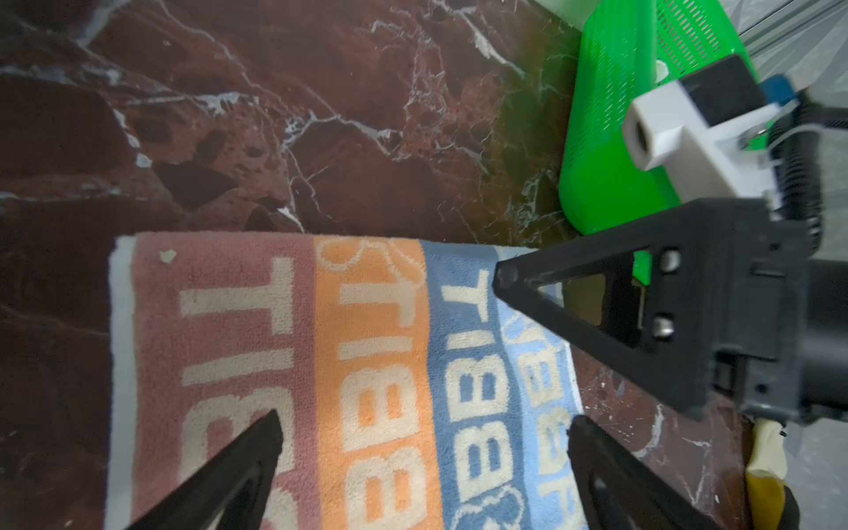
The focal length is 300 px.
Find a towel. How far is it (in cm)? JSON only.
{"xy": [419, 387], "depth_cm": 16.9}
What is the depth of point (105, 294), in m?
0.120
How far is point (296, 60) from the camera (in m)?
0.184
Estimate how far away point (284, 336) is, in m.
0.141
